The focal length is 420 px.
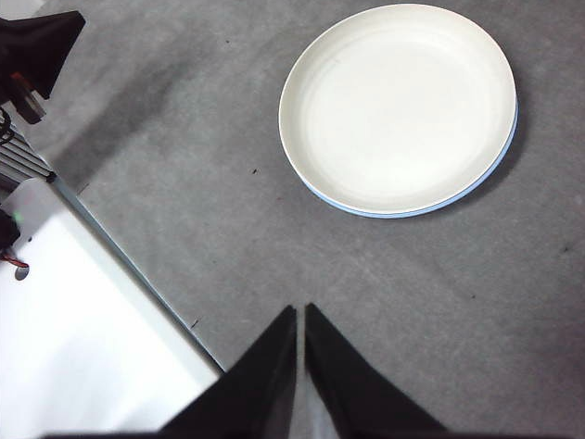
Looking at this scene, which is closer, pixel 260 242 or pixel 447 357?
pixel 447 357

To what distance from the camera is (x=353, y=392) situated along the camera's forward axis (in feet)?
0.25

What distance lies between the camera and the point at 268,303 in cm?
36.9

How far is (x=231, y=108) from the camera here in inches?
17.99

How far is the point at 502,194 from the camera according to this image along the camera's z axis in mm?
340

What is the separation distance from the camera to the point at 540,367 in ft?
0.96

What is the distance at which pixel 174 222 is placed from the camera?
0.43 meters

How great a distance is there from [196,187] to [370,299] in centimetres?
21.2

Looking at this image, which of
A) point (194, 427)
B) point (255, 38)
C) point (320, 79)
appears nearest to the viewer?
point (194, 427)

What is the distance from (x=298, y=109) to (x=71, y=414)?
352 millimetres

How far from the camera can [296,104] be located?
16.01 inches

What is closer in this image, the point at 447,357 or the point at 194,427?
the point at 194,427

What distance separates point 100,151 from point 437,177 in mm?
376

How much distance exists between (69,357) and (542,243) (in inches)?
16.90

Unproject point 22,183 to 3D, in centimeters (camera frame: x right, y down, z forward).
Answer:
(-32.5, -4.3, 51.0)

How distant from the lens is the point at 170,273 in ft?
1.34

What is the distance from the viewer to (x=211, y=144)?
44.8 centimetres

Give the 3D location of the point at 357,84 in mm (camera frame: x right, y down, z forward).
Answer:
(64, -132, 409)

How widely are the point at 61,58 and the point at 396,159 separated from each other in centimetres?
32.5

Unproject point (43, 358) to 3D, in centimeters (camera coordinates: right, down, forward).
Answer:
(-24.4, 13.7, 41.5)

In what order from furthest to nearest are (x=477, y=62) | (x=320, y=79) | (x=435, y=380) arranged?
(x=320, y=79) > (x=477, y=62) > (x=435, y=380)

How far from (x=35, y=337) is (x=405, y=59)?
458 mm

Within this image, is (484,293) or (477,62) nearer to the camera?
(484,293)
